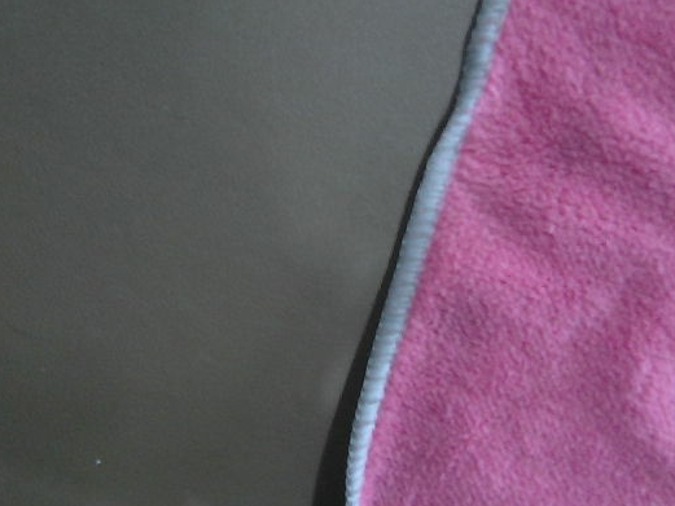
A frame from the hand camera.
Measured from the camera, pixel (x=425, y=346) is 15 cm away.
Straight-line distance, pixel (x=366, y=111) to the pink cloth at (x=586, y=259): 7 cm.
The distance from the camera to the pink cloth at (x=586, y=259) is 15 cm.
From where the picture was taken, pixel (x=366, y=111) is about 15 cm away.
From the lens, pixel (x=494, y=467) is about 16 cm away.
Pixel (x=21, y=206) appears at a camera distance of 14 cm.
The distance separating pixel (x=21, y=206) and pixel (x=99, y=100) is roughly 3 cm.
